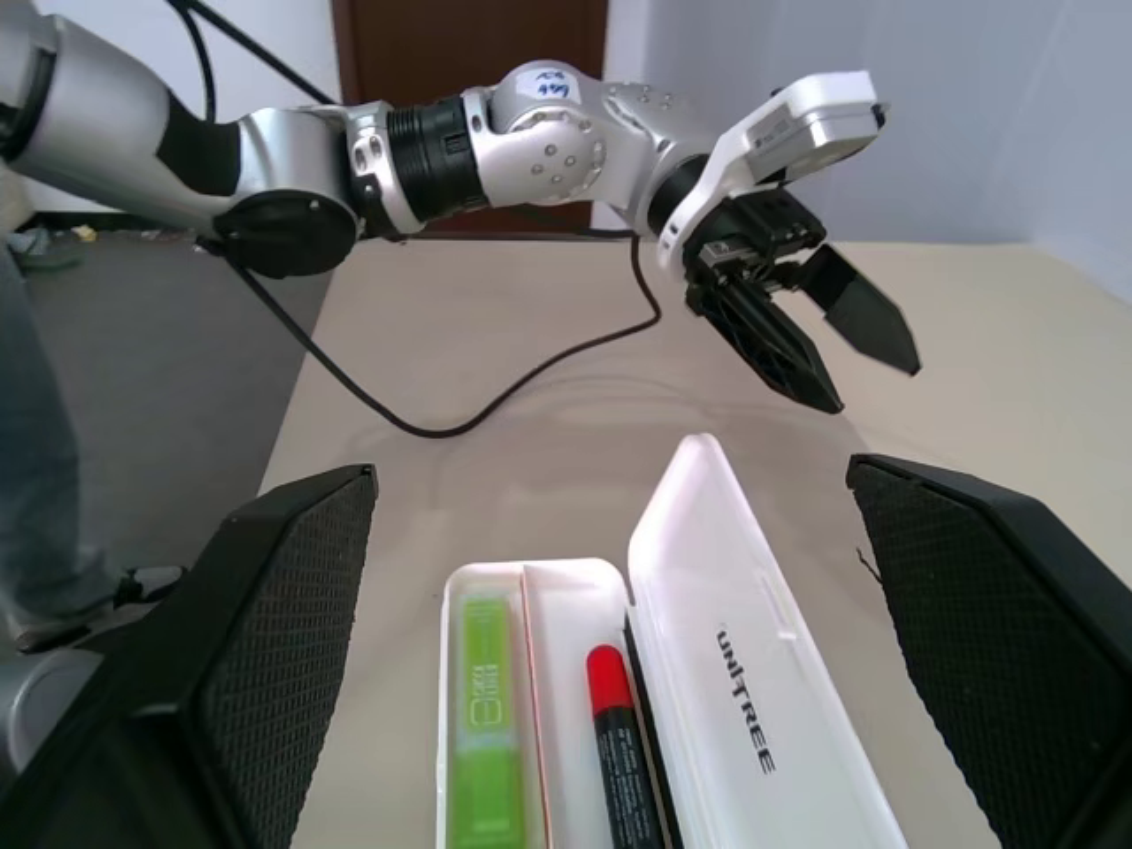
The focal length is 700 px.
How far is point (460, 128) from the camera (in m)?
0.330
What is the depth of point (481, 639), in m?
0.306
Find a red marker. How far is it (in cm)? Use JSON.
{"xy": [630, 803], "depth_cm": 24.4}
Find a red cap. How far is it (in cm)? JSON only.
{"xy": [604, 664], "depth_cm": 28.8}
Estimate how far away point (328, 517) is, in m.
0.082
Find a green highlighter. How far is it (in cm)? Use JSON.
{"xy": [485, 773], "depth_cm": 25.8}
